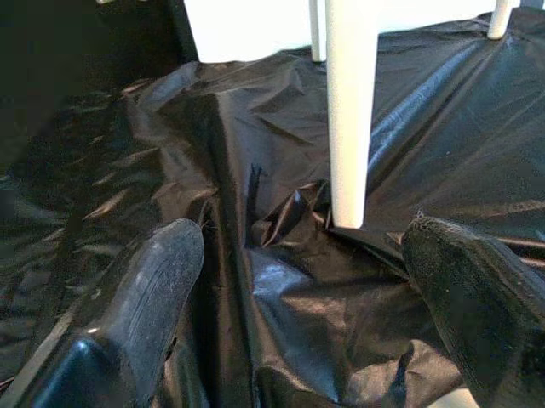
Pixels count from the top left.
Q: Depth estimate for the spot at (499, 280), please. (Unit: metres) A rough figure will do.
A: 0.07 metres.
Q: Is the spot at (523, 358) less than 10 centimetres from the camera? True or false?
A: True.
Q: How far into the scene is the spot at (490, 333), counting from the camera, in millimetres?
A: 68 millimetres.
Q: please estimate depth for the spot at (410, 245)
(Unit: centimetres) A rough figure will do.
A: 10 centimetres.
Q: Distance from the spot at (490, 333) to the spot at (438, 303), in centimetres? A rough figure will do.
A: 2 centimetres.
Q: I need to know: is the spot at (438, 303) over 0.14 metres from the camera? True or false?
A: False.
